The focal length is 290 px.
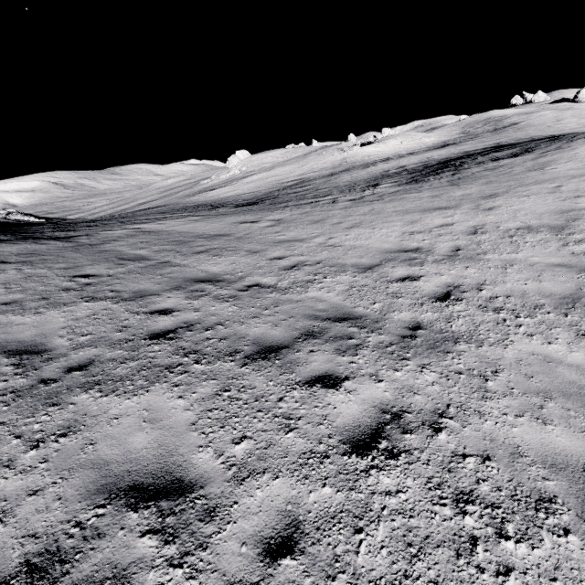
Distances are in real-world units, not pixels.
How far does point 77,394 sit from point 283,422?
301cm

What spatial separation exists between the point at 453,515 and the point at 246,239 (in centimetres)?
1081

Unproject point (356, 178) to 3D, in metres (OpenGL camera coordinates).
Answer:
(5.71, 10.23, -26.30)

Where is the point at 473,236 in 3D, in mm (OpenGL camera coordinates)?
(5492, 1710, -8898)

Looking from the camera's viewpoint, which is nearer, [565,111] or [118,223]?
[118,223]

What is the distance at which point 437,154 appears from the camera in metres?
29.2

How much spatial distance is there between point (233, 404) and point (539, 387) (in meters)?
4.20

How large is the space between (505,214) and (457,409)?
9030 millimetres

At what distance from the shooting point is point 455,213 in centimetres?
1073

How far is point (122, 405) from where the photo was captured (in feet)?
12.9

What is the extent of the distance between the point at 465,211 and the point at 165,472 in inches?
468

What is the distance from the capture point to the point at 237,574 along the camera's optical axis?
2352mm

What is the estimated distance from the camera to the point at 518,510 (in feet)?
8.88

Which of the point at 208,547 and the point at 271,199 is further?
the point at 271,199

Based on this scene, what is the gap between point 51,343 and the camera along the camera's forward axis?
5398mm

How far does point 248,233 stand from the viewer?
13086 mm

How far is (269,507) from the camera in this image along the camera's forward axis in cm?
278

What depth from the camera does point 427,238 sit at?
9328mm

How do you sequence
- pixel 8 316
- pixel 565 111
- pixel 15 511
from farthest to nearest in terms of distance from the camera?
1. pixel 565 111
2. pixel 8 316
3. pixel 15 511

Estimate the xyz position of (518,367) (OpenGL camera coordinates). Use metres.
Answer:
(3.40, -1.13, -4.39)

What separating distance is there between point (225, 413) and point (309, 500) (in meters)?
1.47

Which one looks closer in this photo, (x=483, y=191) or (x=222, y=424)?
(x=222, y=424)

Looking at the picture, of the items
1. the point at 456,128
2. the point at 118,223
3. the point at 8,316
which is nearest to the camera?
the point at 8,316
